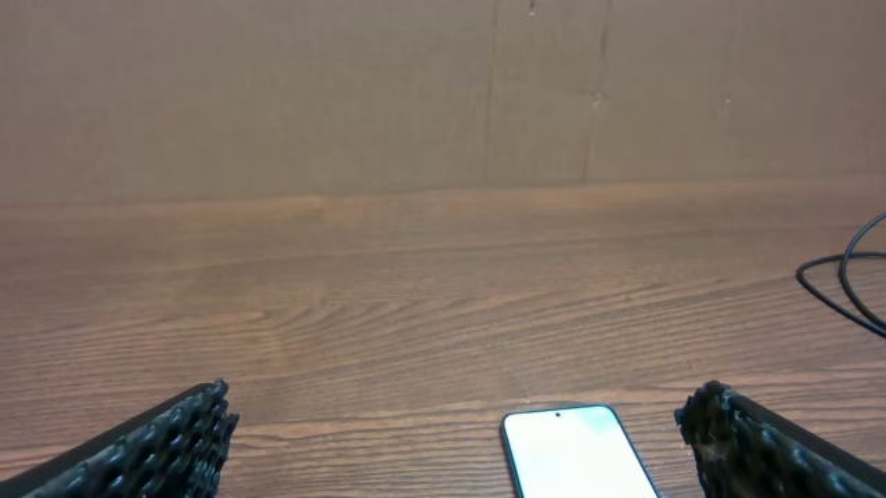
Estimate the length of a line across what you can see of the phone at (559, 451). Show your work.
Physical span ≈ 7.7 cm
Endpoints: (507, 451), (634, 451)
Span in pixels = 634 − 507 = 127 px
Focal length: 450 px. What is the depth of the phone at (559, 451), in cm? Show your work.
Distance from the camera = focal length × physical span ÷ span in pixels = 450 × 7.7 ÷ 127 = 27.3 cm
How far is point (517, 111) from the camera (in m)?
0.59
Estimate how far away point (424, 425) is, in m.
0.29
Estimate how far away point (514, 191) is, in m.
0.62
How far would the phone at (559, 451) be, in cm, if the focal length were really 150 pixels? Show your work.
Distance from the camera = focal length × physical span ÷ span in pixels = 150 × 7.7 ÷ 127 = 9.1 cm
